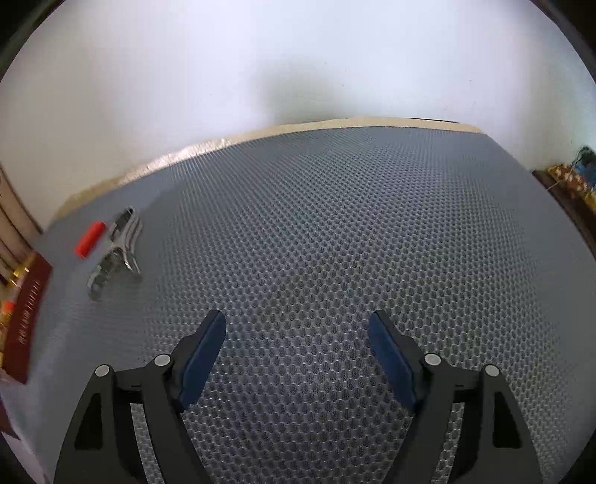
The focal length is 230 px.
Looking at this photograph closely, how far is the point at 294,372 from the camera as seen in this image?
13.0cm

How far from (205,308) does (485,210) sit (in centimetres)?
30.5

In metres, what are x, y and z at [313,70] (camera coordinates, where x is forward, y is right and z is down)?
(0.324, 0.035, -0.334)

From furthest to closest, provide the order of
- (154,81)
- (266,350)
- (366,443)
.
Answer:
(154,81) → (266,350) → (366,443)

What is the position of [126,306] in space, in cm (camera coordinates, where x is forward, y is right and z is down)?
(18.2, -16.9, 5.5)

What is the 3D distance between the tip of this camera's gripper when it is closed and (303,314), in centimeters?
2.9

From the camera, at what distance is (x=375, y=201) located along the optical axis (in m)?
0.22

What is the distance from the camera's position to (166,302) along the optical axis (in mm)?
180

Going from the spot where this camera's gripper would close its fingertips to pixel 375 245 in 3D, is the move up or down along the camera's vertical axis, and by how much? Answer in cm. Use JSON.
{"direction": "up", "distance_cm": 4.2}

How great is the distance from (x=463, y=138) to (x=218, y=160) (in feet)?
1.47

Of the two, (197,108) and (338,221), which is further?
(197,108)

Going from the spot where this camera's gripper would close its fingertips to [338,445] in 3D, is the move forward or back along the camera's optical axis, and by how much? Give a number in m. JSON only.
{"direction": "back", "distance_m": 0.035}

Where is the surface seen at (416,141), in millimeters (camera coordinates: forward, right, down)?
(296, 195, -177)

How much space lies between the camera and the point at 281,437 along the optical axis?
103mm

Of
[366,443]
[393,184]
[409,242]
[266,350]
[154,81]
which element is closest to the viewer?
[366,443]

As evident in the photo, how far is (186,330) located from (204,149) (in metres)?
0.37

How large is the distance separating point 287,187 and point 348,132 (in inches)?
7.09

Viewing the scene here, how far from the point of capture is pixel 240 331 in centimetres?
15.4

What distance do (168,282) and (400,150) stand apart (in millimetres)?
334

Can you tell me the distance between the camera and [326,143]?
12.42 inches

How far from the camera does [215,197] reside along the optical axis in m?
0.27

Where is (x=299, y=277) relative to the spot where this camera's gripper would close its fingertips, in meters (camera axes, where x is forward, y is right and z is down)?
(0.047, 0.003, -0.017)

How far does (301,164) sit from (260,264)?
161 millimetres

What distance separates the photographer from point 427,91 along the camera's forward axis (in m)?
0.34

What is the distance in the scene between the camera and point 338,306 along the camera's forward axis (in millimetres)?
155

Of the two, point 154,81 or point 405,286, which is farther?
point 154,81

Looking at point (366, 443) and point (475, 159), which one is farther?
point (475, 159)
